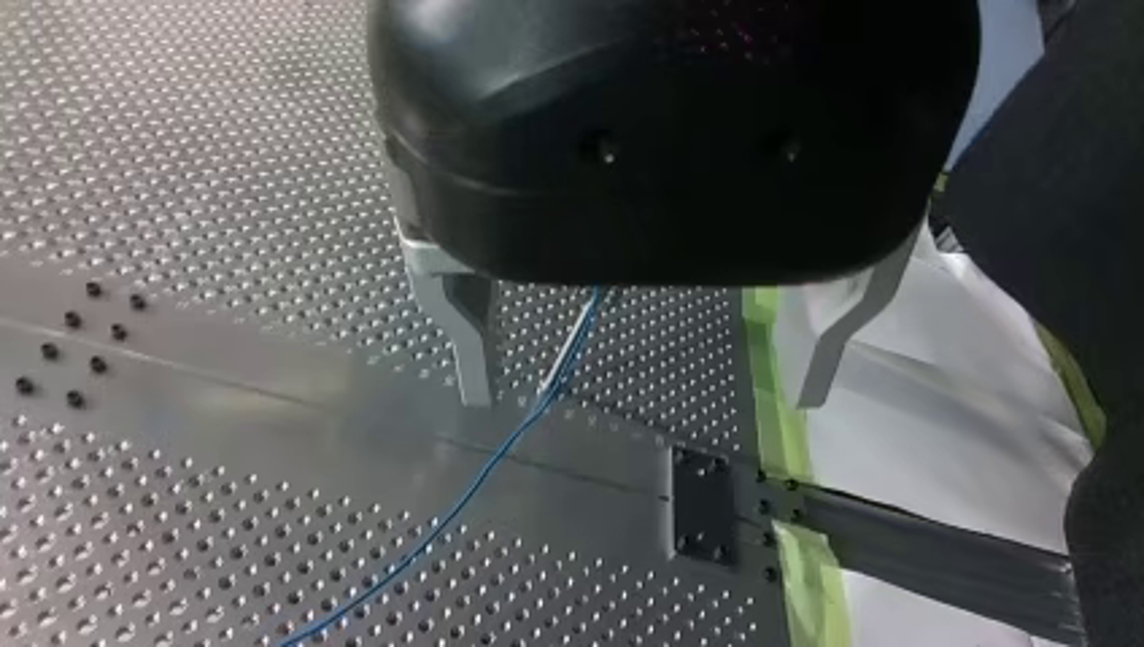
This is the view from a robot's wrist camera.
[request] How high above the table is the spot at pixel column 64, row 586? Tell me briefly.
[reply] Measured up from the table, the spot at pixel column 64, row 586 is at 0.0 centimetres.
